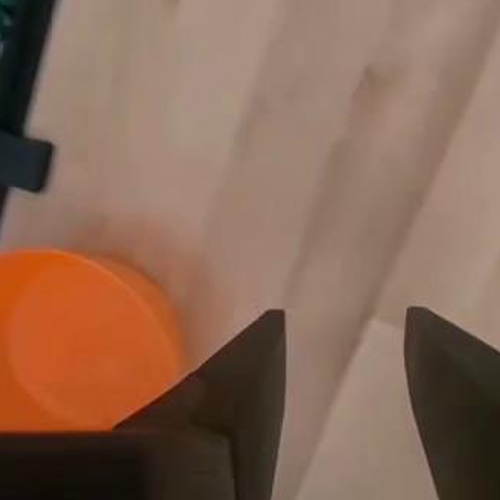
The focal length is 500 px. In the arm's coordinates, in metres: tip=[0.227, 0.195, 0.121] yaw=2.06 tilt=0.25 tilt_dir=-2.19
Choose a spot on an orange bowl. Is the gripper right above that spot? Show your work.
Orange bowl: pixel (49, 341)
Spot straight below the gripper: (355, 246)
Error right in the image ≈ -0.160 m
Error up in the image ≈ -0.051 m
Image right, in the arm's axes = (cos(yaw), sin(yaw)) = (cos(2.06), sin(2.06)) = (-0.470, 0.883)
Image up, in the arm's axes = (-sin(yaw), cos(yaw)) = (-0.883, -0.470)
Move = error right · image right + error up · image up = -0.160 · (-0.470, 0.883) + (-0.051) · (-0.883, -0.470) = (0.120, -0.117) m
New position = tip + move = (0.227, 0.195) + (0.120, -0.117) = (0.347, 0.078) m
Distance to move = √(0.120² + (-0.117)²) = 0.168 m
Lined up (within 0.02 m)? 0.168 ≥ 0.02, so no
